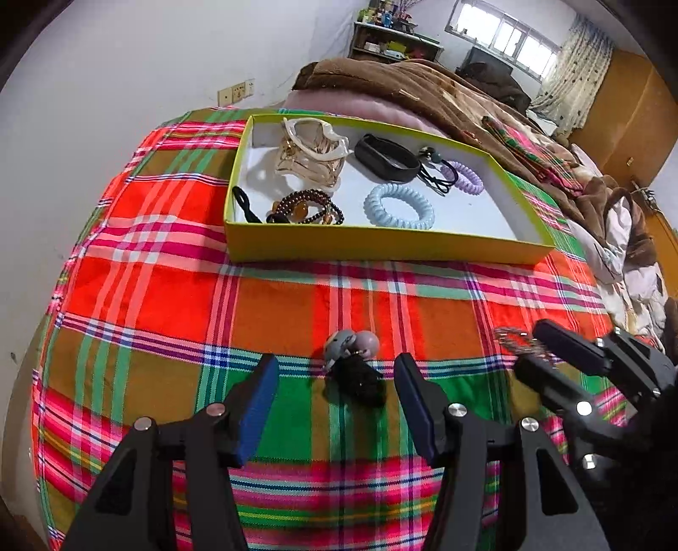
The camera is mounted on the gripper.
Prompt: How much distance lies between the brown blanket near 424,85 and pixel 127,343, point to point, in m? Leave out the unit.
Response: 0.734

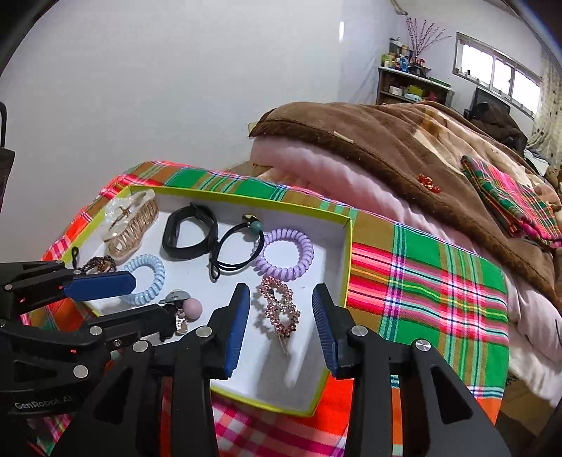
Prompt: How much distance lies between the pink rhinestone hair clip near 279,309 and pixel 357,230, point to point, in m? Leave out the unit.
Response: 0.111

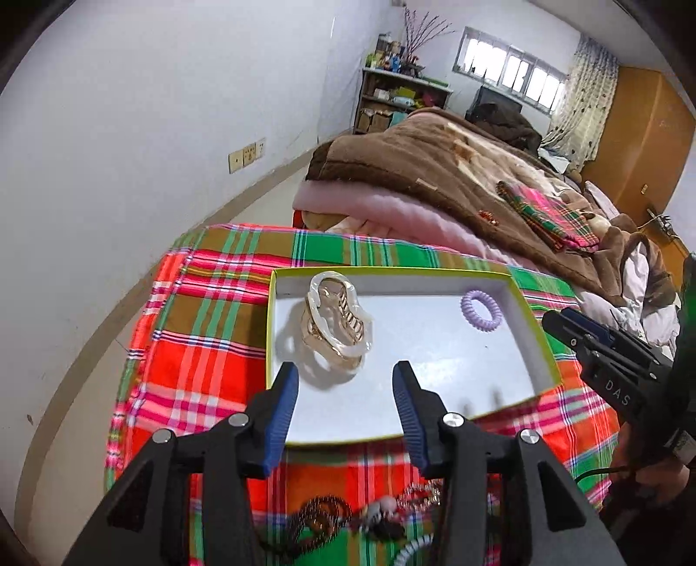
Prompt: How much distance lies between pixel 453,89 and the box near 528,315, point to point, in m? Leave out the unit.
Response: 2.548

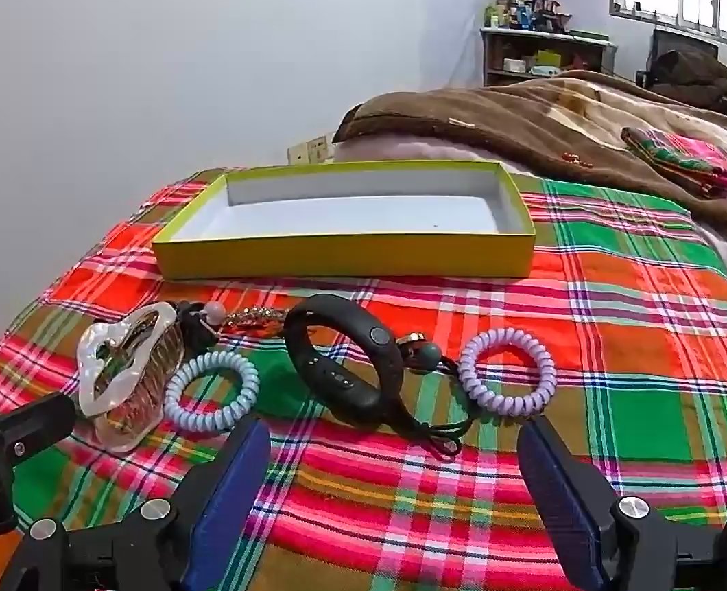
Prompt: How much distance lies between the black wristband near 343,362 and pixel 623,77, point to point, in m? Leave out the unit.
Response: 2.706

